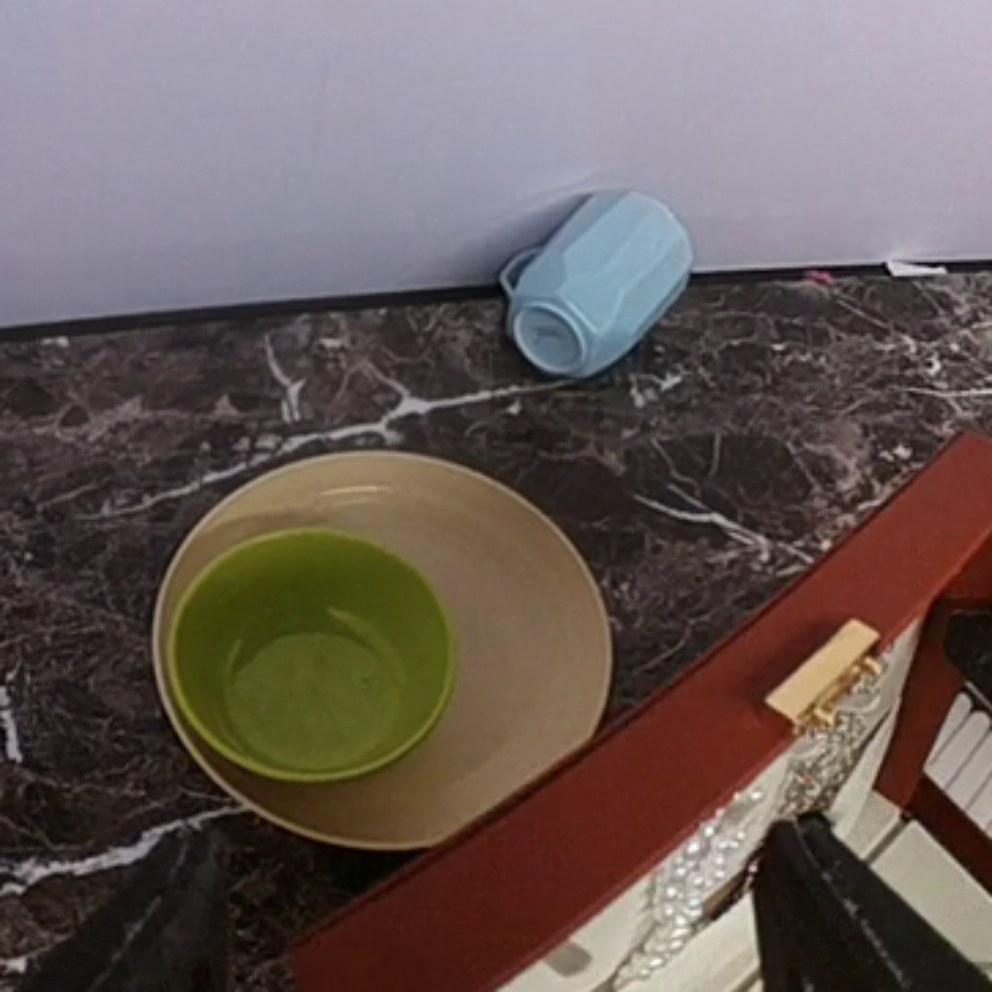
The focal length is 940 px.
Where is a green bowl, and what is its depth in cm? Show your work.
Location: (312, 646)
Opposite edges: (168, 654), (455, 654)
Size in pixels = 455 - 168 = 287 px
Physical size ≈ 11.3 cm
Distance = focal length × physical size / size in pixels = 940 × 11.3 / 287 = 37.0 cm
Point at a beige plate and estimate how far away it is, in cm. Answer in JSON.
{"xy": [517, 591], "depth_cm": 43.2}
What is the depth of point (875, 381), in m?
0.600
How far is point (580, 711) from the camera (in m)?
0.380
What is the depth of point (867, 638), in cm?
19.0
